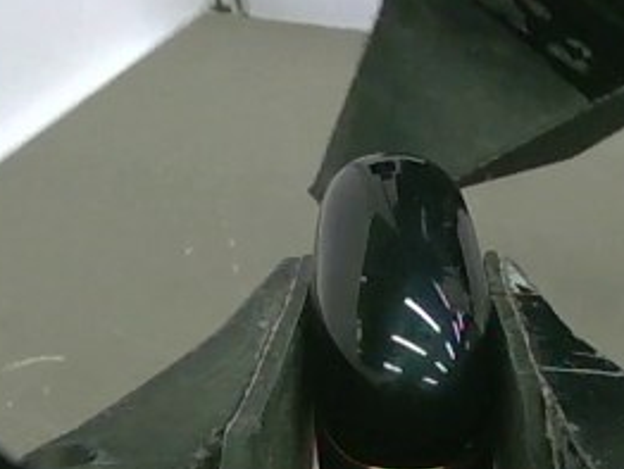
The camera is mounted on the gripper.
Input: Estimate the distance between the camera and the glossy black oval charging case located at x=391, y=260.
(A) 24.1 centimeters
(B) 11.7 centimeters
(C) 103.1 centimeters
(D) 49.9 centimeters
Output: (B) 11.7 centimeters
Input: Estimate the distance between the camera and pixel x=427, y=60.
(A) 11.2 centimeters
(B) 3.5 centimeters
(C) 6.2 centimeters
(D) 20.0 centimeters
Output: (D) 20.0 centimeters
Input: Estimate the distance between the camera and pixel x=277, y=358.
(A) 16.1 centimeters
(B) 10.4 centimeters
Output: (B) 10.4 centimeters
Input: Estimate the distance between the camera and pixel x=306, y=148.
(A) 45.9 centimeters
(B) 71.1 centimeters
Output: (B) 71.1 centimeters
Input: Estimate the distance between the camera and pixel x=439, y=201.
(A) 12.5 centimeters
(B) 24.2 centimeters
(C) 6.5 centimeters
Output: (A) 12.5 centimeters
